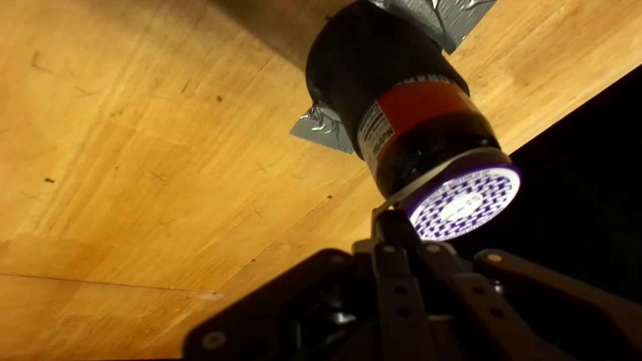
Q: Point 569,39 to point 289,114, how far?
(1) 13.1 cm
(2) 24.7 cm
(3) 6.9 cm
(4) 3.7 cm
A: 2
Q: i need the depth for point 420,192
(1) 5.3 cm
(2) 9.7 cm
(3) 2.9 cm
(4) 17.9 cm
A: 4
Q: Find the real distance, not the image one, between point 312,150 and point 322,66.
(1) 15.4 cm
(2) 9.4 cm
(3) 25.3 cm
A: 2
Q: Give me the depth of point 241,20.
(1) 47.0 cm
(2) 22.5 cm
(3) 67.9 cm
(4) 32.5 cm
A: 2
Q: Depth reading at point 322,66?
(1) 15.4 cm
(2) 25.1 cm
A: 2
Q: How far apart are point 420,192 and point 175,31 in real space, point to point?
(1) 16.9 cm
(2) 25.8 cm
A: 1
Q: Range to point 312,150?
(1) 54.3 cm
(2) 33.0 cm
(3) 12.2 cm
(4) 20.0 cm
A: 2
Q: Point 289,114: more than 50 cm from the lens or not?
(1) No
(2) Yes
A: 1
